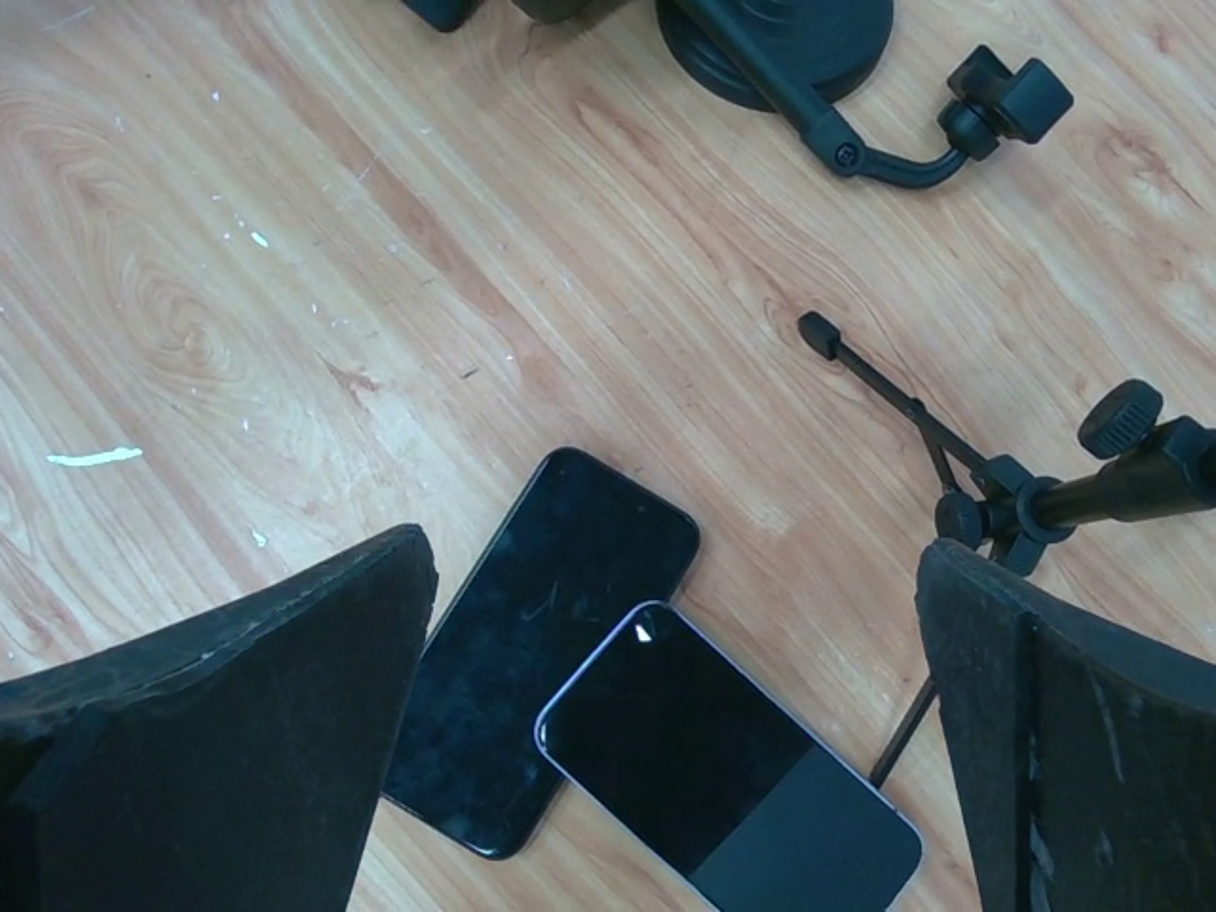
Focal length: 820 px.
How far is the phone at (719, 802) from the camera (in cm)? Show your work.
True span ≈ 6.9 cm
Edges: (666, 862), (793, 720)
Apparent span = √((793 - 666)² + (862 - 720)²) = 191 px
Distance = focal length × true span / apparent span = 820 × 6.9 / 191 = 29.6 cm
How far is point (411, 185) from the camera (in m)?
0.351
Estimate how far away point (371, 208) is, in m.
0.347
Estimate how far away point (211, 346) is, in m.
0.328
